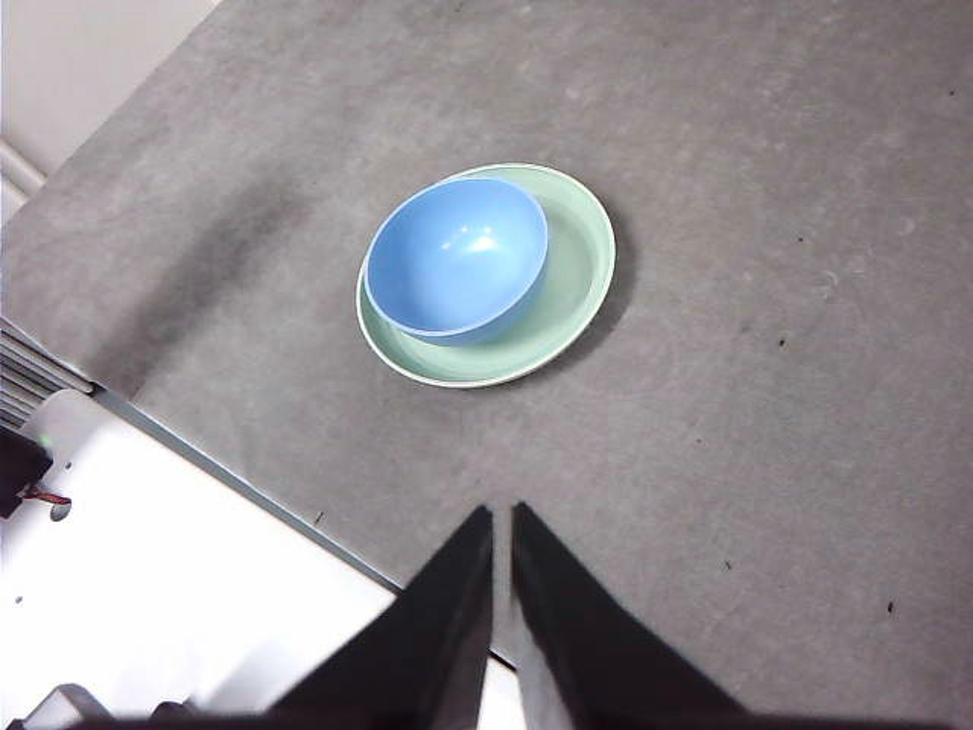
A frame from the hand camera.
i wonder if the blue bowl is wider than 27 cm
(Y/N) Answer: N
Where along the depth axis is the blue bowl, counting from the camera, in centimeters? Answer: Roughly 52.8 cm.
